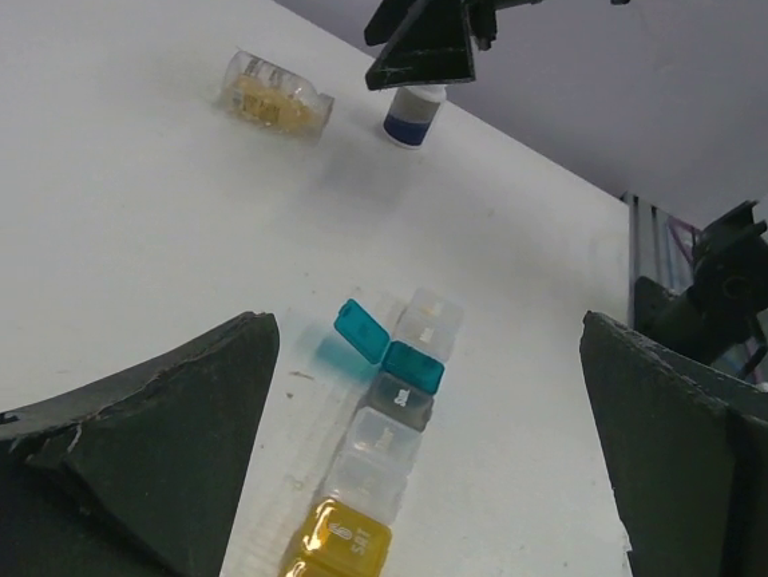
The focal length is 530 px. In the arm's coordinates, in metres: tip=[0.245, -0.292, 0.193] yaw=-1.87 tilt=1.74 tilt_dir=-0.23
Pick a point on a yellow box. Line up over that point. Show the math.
Yellow box: at (341, 542)
Where the gripper would land: (307, 533)
Offset right in the picture ≈ 0.017 m
Offset up in the picture ≈ -0.001 m
Picture right, in the arm's axes = (cos(yaw), sin(yaw)) = (cos(-1.87), sin(-1.87)) = (-0.295, -0.956)
Picture up, in the arm's axes = (-sin(yaw), cos(yaw)) = (0.956, -0.295)
Move = offset right × picture right + offset up × picture up = 0.017 × (-0.295, -0.956) + (-0.001) × (0.956, -0.295) = (-0.006, -0.016) m
Target = tip + move = (0.245, -0.292) + (-0.006, -0.016) = (0.239, -0.308) m
Distance to move = √((-0.006)² + (-0.016)²) = 0.017 m
Lined up to begin with (within 0.02 m)? 0.017 < 0.02, so yes
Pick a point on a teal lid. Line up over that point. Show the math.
Teal lid: at (357, 325)
Where the gripper would land: (307, 533)
Offset right in the picture ≈ 0.006 m
Offset up in the picture ≈ 0.122 m
Picture right, in the arm's axes = (cos(yaw), sin(yaw)) = (cos(-1.87), sin(-1.87)) = (-0.295, -0.956)
Picture up, in the arm's axes = (-sin(yaw), cos(yaw)) = (0.956, -0.295)
Move = offset right × picture right + offset up × picture up = 0.006 × (-0.295, -0.956) + 0.122 × (0.956, -0.295) = (0.115, -0.042) m
Target = tip + move = (0.245, -0.292) + (0.115, -0.042) = (0.360, -0.334) m
Distance to move = √(0.115² + (-0.042)²) = 0.122 m
Lined up to begin with (within 0.02 m)? 0.122 ≥ 0.02, so no
